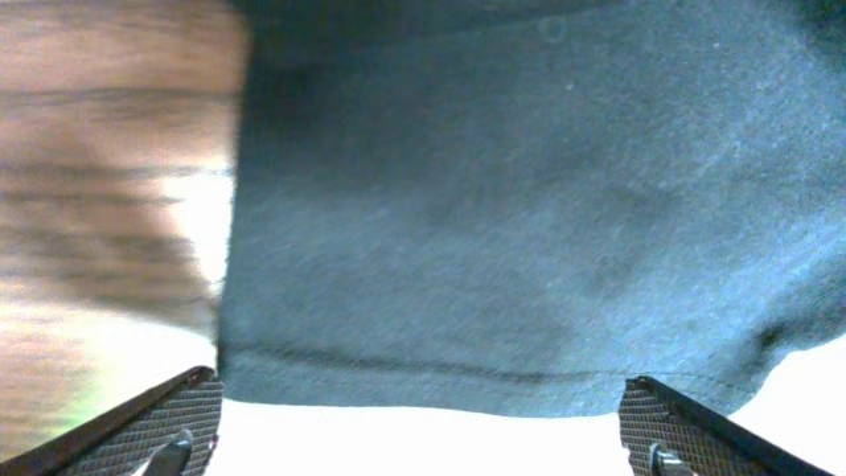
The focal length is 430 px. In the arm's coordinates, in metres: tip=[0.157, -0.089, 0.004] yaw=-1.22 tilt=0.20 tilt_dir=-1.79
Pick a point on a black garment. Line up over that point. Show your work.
Black garment: at (538, 225)
Spot straight below the gripper: (409, 335)
Error right in the picture: about 0.029 m
Error up in the picture: about 0.030 m
Picture right, in the arm's axes = (cos(yaw), sin(yaw)) = (cos(-1.22), sin(-1.22)) = (0.344, -0.939)
Picture up, in the arm's axes = (-sin(yaw), cos(yaw)) = (0.939, 0.344)
Move = error right * picture right + error up * picture up = 0.029 * (0.344, -0.939) + 0.030 * (0.939, 0.344) = (0.038, -0.017) m
New position = tip + move = (0.157, -0.089) + (0.038, -0.017) = (0.195, -0.106) m
Length of the move = sqrt(0.038^2 + (-0.017)^2) = 0.042 m
Lined up already (within 0.02 m)? 0.042 >= 0.02, so no
